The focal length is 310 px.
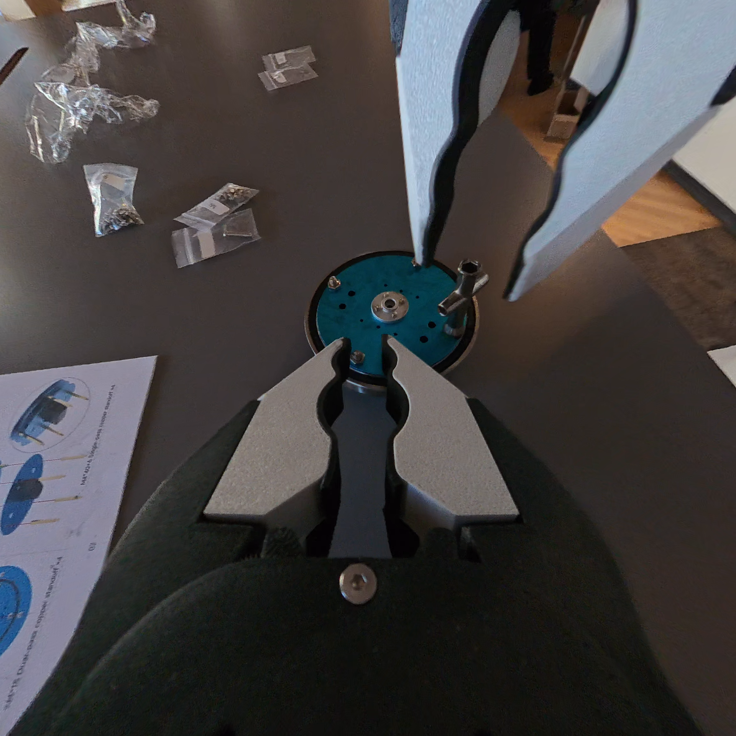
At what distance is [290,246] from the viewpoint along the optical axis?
0.234 metres

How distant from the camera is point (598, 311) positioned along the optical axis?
0.615 ft

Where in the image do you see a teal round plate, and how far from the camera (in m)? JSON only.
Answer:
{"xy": [402, 290], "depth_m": 0.175}

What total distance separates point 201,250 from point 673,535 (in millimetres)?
322

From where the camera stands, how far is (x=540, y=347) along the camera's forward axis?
0.587 feet

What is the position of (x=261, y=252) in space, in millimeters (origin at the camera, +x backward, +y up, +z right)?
(-233, 87, -80)

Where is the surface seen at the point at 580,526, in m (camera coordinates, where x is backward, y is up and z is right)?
(-0.062, -0.032, 0.043)

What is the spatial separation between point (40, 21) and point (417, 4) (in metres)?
0.890

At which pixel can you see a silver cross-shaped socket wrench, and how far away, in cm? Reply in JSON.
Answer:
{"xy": [464, 296], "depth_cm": 13.2}

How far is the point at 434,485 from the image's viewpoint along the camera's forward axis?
2.74 inches

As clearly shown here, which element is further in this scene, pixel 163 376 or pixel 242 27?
pixel 242 27

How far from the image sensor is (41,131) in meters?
0.324

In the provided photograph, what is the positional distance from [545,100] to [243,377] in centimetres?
341.9

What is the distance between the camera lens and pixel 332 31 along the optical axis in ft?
1.370

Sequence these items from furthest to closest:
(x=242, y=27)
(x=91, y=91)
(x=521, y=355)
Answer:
(x=242, y=27) → (x=91, y=91) → (x=521, y=355)

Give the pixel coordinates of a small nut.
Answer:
[357, 356]

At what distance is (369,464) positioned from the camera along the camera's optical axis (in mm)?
157

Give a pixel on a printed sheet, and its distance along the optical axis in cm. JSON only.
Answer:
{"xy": [59, 478], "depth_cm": 16.5}

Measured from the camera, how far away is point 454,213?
0.237 m

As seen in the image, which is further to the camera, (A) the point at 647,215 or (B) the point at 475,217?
(A) the point at 647,215

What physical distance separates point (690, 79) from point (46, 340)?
12.70 inches
